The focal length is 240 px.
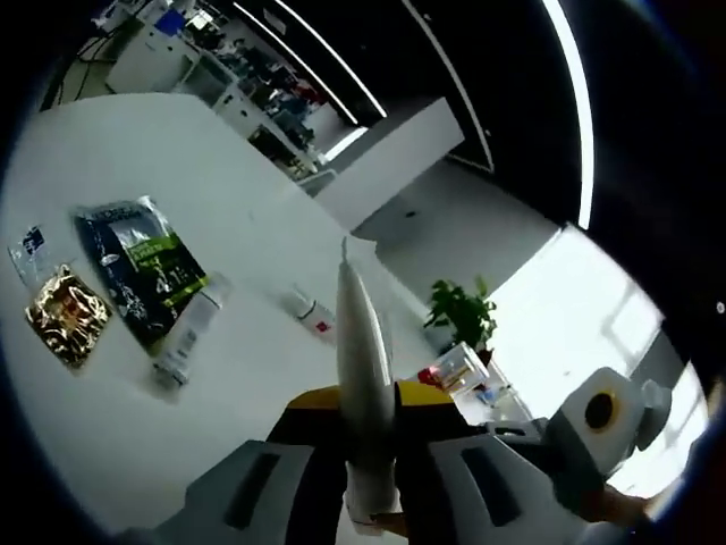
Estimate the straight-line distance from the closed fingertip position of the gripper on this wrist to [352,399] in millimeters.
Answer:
41

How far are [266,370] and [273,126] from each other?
9.522 ft

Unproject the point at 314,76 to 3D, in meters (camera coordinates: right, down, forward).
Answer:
(-1.084, -4.023, 3.636)

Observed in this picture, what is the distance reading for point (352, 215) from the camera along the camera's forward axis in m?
3.037

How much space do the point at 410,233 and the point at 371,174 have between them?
1.056m

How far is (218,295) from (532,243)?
9.796 ft

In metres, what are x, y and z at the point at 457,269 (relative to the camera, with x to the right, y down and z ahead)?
(1.083, -0.032, 2.743)

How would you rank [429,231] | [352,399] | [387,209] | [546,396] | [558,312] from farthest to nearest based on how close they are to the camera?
[387,209]
[429,231]
[558,312]
[546,396]
[352,399]

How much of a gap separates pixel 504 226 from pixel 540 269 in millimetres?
753

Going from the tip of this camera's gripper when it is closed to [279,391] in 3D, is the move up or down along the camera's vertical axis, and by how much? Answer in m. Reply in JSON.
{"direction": "down", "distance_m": 0.066}

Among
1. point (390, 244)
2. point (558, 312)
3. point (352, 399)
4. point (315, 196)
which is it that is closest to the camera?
point (352, 399)

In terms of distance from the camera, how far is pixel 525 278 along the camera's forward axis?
220.5cm

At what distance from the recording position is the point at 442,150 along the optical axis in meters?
2.831

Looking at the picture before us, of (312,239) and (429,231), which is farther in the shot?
(429,231)

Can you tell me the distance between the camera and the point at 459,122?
9.438 ft

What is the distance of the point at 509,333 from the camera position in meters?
2.070

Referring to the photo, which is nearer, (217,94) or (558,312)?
(217,94)

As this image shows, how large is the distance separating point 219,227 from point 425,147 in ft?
9.973

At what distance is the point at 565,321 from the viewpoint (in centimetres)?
173.9

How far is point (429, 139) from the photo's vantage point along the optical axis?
266.8 cm

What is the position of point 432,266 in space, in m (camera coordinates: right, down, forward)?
(0.824, -0.077, 2.959)

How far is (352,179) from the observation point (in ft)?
8.925

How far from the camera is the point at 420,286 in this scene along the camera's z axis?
2.929 metres

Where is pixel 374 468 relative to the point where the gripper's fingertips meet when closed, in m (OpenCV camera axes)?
(0.005, 0.026, -0.054)

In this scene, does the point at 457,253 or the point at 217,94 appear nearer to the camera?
the point at 217,94

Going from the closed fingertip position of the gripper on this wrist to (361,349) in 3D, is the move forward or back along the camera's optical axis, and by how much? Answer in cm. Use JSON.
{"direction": "back", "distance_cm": 3.6}

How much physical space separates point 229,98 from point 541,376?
12.349 feet
